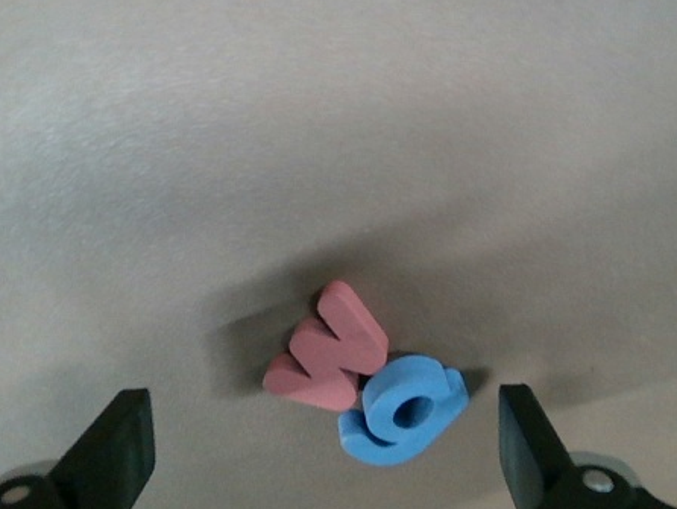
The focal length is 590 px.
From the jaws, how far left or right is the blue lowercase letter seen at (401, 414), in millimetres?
Right by 20 mm
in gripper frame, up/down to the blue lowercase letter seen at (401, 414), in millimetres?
Down by 3 mm
